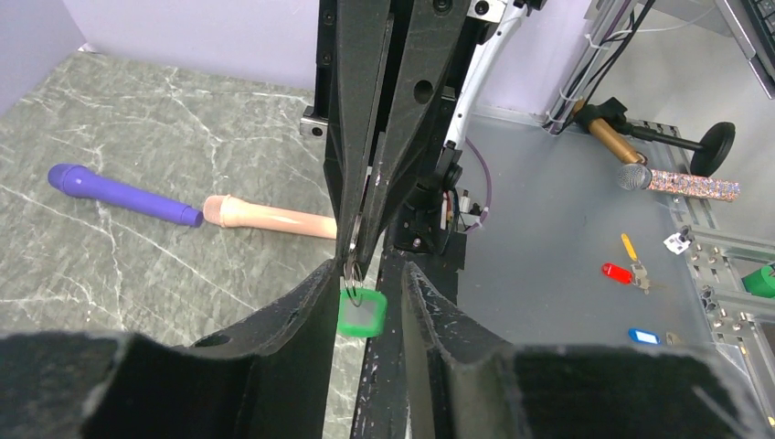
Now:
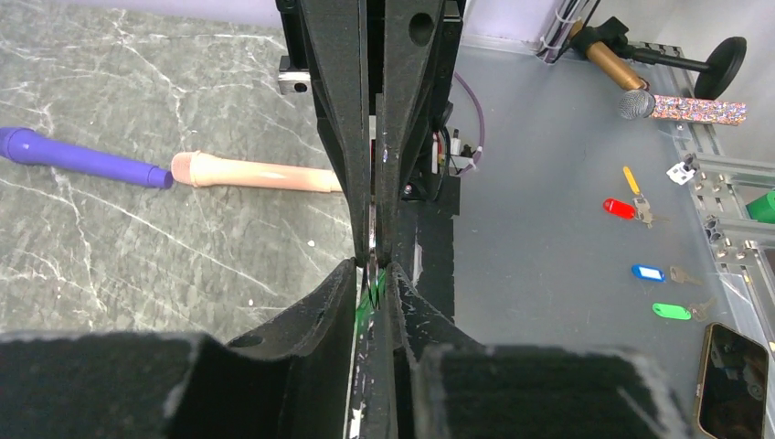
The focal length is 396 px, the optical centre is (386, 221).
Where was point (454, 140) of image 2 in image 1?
[464, 198]
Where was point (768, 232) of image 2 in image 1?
[762, 306]
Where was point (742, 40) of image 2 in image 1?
[731, 125]
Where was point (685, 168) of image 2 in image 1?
[681, 239]
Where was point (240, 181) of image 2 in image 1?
[263, 224]
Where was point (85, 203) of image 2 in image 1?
[122, 235]
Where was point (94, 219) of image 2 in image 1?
[128, 251]
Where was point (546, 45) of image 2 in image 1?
[552, 118]
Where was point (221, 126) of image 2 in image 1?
[250, 174]
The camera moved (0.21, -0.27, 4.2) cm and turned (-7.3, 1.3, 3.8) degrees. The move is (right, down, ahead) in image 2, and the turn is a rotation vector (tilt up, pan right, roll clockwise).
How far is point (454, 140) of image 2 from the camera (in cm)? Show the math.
In image 1: (464, 198)
Lens distortion: small
Without the rotation = (464, 198) rotated by (7.3, -1.3, -3.8) degrees = (453, 142)
Shift in y = 142 - 140 = 2 px, too small to triangulate
Depth ≈ 61.5 cm
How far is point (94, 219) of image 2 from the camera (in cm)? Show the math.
In image 1: (128, 251)
Lens distortion: small
Without the rotation = (128, 251) rotated by (7.3, -1.3, -3.8) degrees = (117, 218)
Shift in x = 117 - 94 = 23 px
Pixels from centre = 117 - 386 = -269 px
Depth = (focal length * move right - pixels from centre * move ahead) / shift = (396 * 0.21 - (-269) * 4.2) / 23 = (83.16 - (-1129.8)) / 23 = 1212.96 / 23 = 52.7 cm
